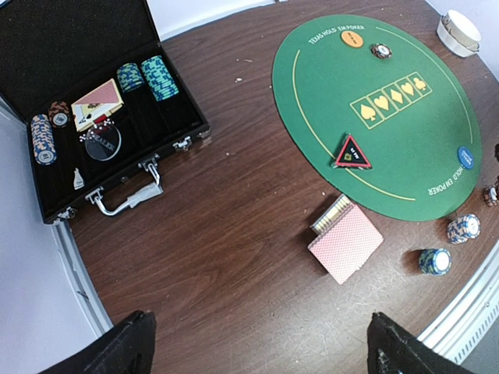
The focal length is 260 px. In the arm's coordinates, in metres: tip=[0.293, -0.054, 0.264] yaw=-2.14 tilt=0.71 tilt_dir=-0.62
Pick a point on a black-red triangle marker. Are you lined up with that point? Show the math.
Black-red triangle marker: at (351, 157)
Going straight down, the gripper lands at: (250, 287)
Offset right in the image ≈ 0.151 m
Offset up in the image ≈ 0.188 m
Image right, in the arm's axes = (cos(yaw), sin(yaw)) = (cos(-2.14), sin(-2.14)) = (-0.539, -0.842)
Image up, in the arm's axes = (-sin(yaw), cos(yaw)) = (0.842, -0.539)
Move = offset right · image right + offset up · image up = 0.151 · (-0.539, -0.842) + 0.188 · (0.842, -0.539) = (0.077, -0.228) m
New position = tip + move = (0.293, -0.054) + (0.077, -0.228) = (0.370, -0.282) m
Distance to move = √(0.077² + (-0.228)²) = 0.241 m
Lined up (within 0.02 m)? 0.241 ≥ 0.02, so no
